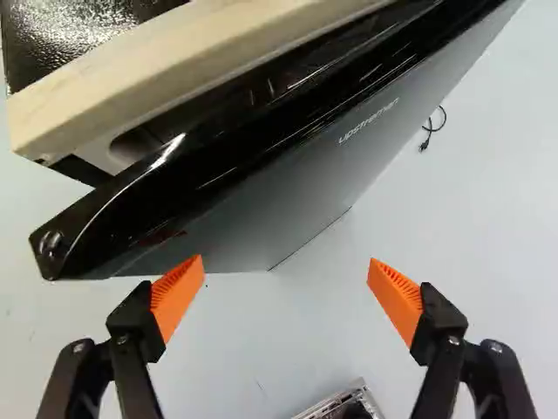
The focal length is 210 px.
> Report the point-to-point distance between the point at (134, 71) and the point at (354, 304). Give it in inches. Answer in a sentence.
The distance is about 35.9 in.
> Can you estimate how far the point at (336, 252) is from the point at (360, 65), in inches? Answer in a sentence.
My estimate is 31.5 in.
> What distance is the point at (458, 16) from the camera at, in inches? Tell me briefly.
Roughly 6.8 in.
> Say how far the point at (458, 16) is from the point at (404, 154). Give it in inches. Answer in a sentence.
It's about 37.1 in.
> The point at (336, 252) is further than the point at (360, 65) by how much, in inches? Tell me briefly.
Around 29.1 in, I think.
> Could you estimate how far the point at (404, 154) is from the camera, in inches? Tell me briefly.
Looks like 39.6 in.
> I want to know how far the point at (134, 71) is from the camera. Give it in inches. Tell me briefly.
Estimated at 5.1 in.
